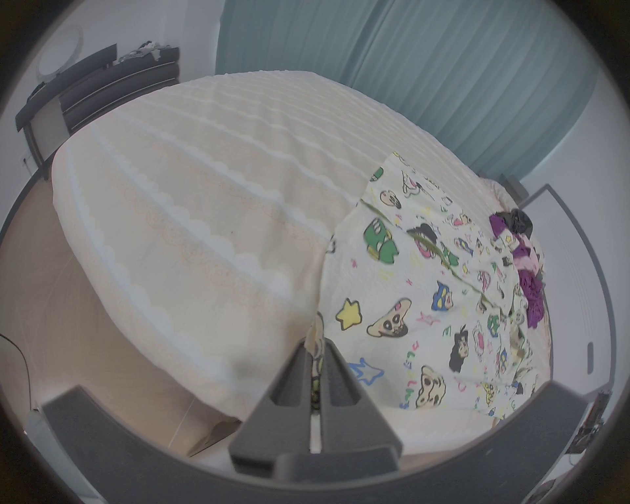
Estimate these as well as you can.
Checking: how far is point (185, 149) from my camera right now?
178 mm.
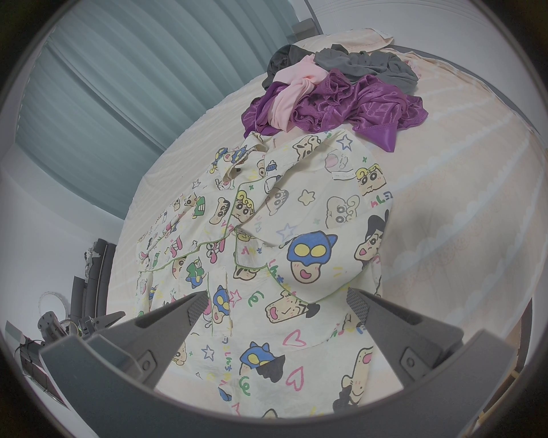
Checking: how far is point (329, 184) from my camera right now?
181 mm.
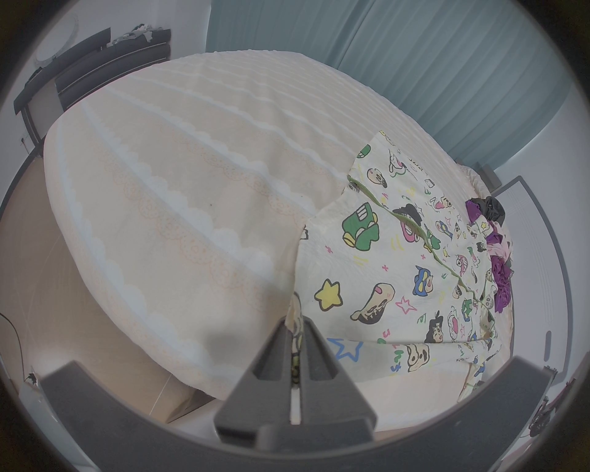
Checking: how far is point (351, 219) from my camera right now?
150 mm.
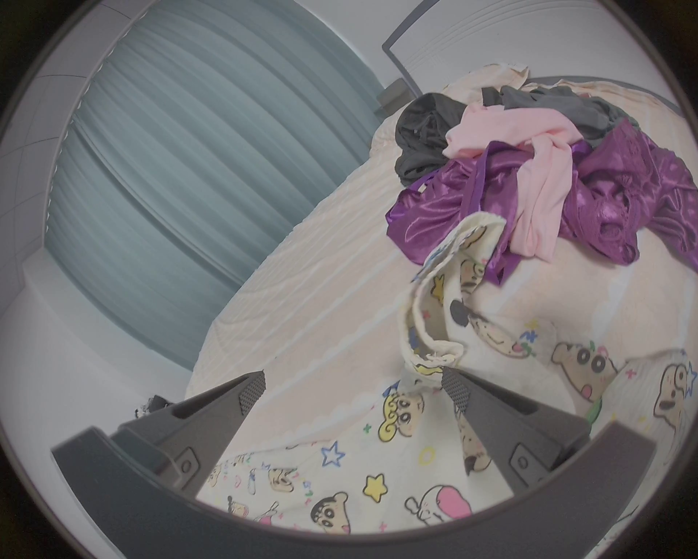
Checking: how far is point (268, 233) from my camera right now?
1215 mm.
